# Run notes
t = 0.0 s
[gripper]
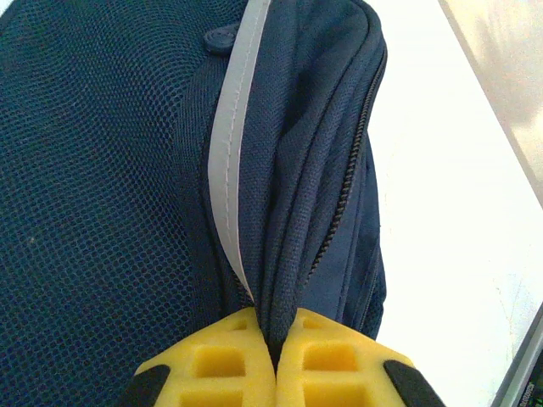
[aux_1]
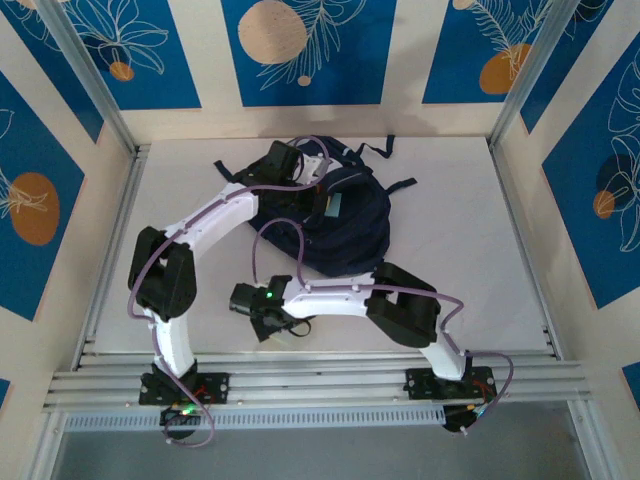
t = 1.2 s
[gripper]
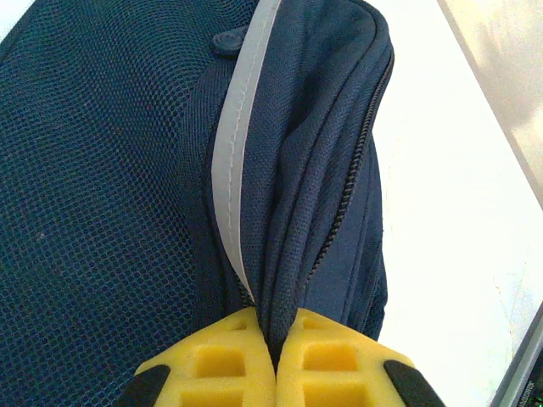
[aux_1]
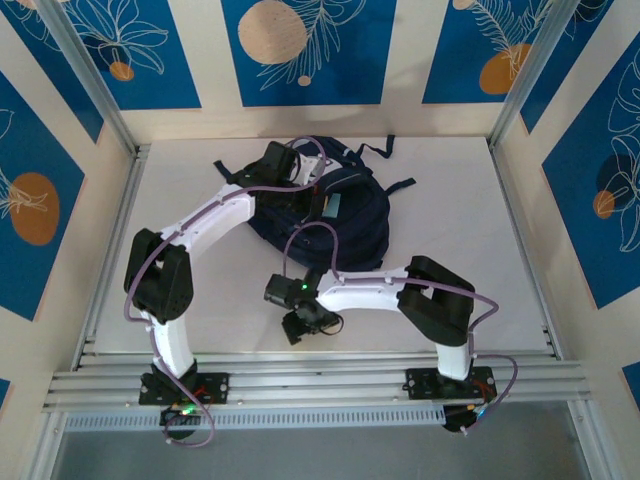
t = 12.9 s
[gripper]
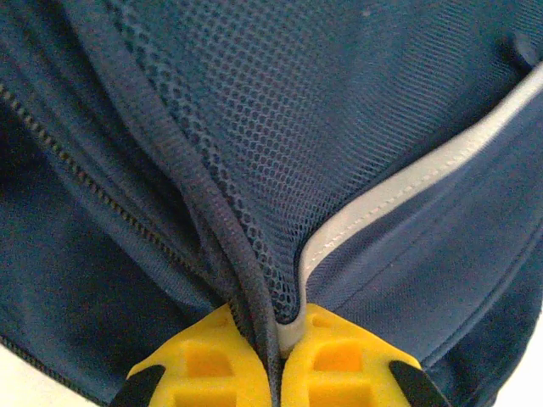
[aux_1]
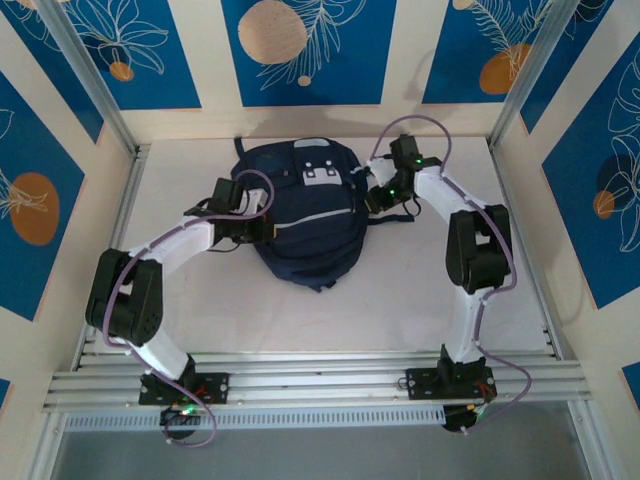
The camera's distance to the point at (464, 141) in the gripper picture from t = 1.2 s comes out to 457 millimetres.
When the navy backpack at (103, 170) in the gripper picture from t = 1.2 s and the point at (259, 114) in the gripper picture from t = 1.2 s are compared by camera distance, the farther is the navy backpack at (103, 170) in the gripper picture from t = 1.2 s.
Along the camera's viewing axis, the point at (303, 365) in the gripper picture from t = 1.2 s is 67 millimetres out.
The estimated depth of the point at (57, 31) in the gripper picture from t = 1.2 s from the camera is 154 millimetres.
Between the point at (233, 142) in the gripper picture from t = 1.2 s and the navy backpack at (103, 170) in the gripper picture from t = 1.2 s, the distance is 77 millimetres.
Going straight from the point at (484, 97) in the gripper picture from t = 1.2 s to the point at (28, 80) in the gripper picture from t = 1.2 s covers 577 millimetres.
